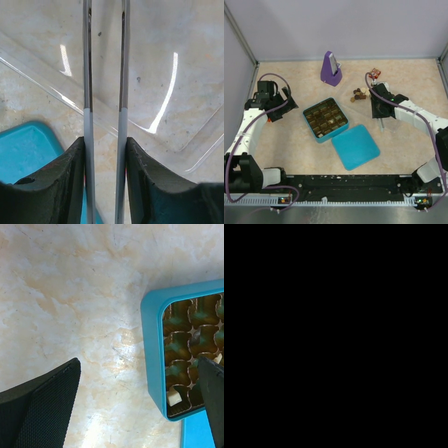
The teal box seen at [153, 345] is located eleven centimetres from the end effector's fingertips.
